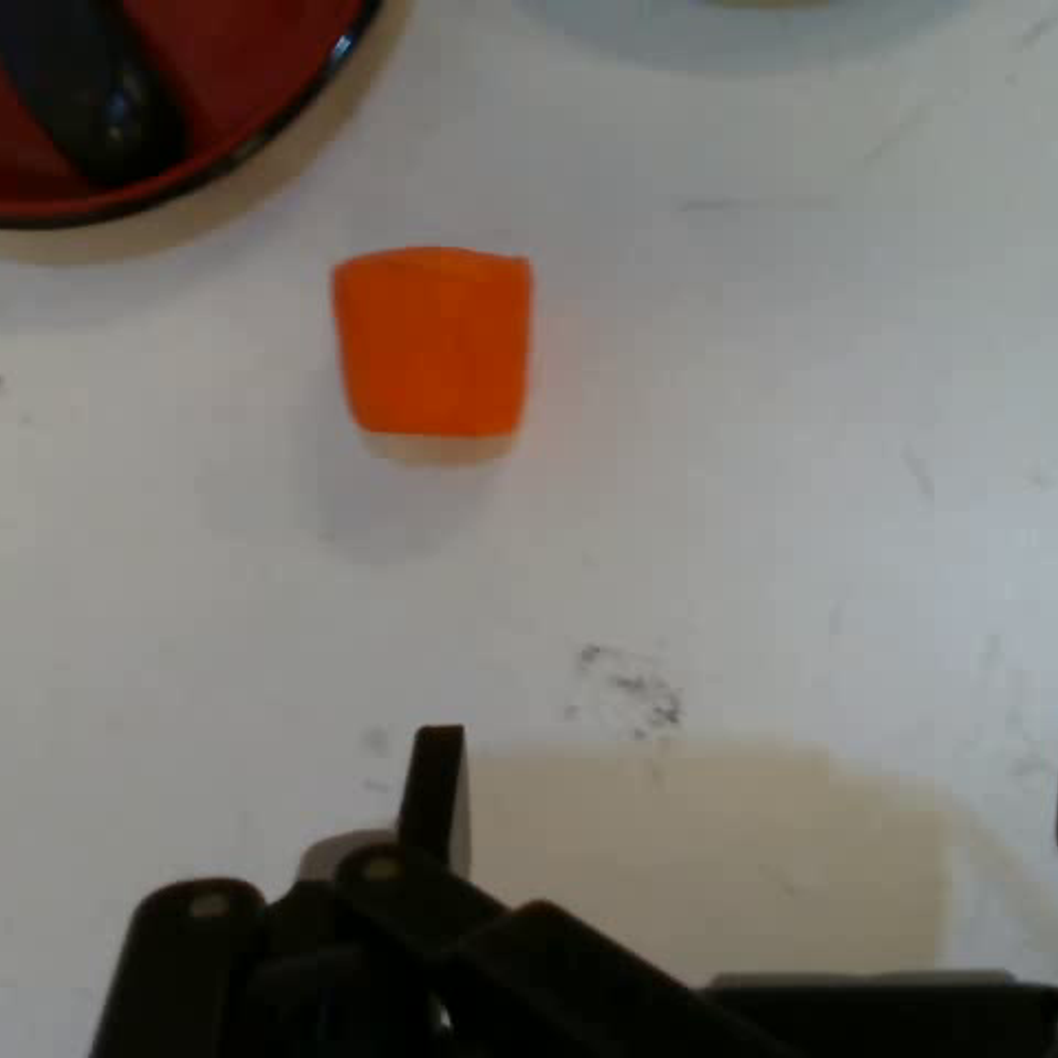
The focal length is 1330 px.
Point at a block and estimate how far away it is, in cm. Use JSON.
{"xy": [435, 340], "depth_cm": 36.5}
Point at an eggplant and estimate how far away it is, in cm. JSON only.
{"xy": [93, 100], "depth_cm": 40.0}
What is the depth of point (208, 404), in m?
0.43
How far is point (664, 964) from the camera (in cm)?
39.2
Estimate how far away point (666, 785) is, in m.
0.39
